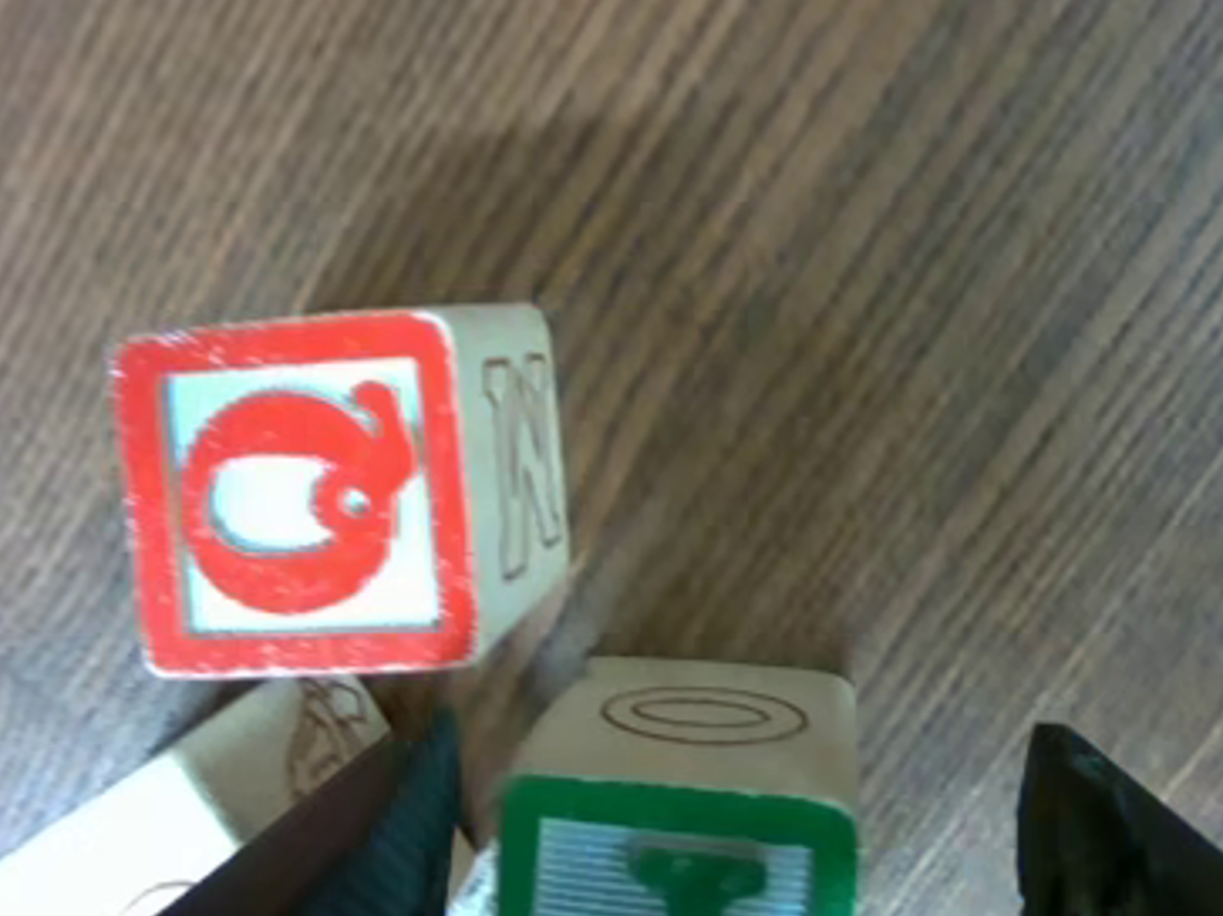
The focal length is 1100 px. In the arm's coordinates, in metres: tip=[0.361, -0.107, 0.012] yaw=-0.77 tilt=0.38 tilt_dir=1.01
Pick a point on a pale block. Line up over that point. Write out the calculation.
Pale block: pixel (685, 786)
Where the gripper would land: (735, 776)
Error right in the picture ~ -0.004 m
Error up in the picture ~ 0.002 m
Picture right, in the arm's axes = (cos(yaw), sin(yaw)) = (cos(-0.77), sin(-0.77)) = (0.718, -0.696)
Picture up, in the arm's axes = (-sin(yaw), cos(yaw)) = (0.696, 0.718)
Move = error right * picture right + error up * picture up = -0.004 * (0.718, -0.696) + 0.002 * (0.696, 0.718) = (-0.001, 0.004) m
Goal = tip + move = (0.361, -0.107) + (-0.001, 0.004) = (0.360, -0.103) m
Distance to move = sqrt((-0.001)**2 + 0.004**2) = 0.004 m
Lined up to begin with (within 0.02 m)? 0.004 < 0.02, so yes
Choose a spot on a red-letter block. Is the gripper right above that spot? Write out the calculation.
Red-letter block: pixel (338, 442)
Where the gripper would land: (735, 776)
Error right in the picture ~ -0.033 m
Error up in the picture ~ 0.029 m
Picture right, in the arm's axes = (cos(yaw), sin(yaw)) = (cos(-0.77), sin(-0.77)) = (0.718, -0.696)
Picture up, in the arm's axes = (-sin(yaw), cos(yaw)) = (0.696, 0.718)
Move = error right * picture right + error up * picture up = -0.033 * (0.718, -0.696) + 0.029 * (0.696, 0.718) = (-0.004, 0.044) m
Goal = tip + move = (0.361, -0.107) + (-0.004, 0.044) = (0.357, -0.063) m
Distance to move = sqrt((-0.004)**2 + 0.044**2) = 0.044 m
Lined up (within 0.02 m)? 0.044 >= 0.02, so no
